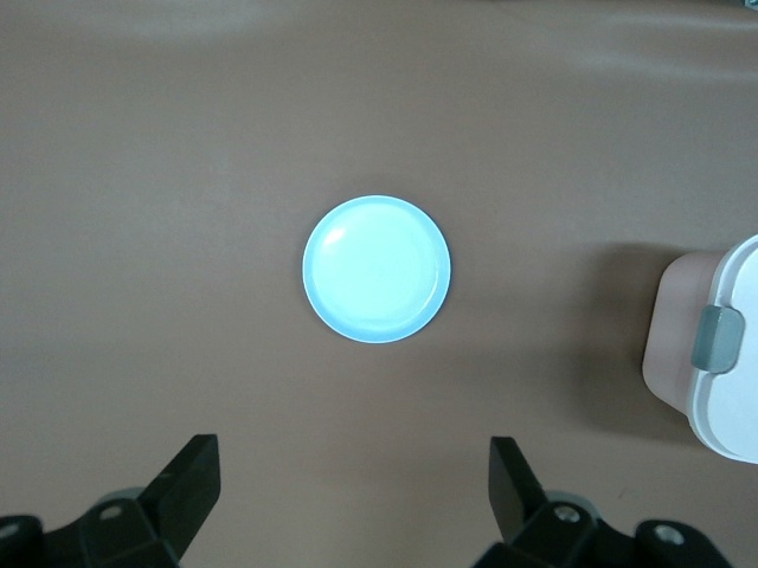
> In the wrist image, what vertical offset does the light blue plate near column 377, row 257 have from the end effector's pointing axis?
Up 2.6 inches.
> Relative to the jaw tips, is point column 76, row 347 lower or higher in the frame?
Higher.
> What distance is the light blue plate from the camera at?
23.2 inches.
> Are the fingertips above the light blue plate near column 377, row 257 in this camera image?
No.
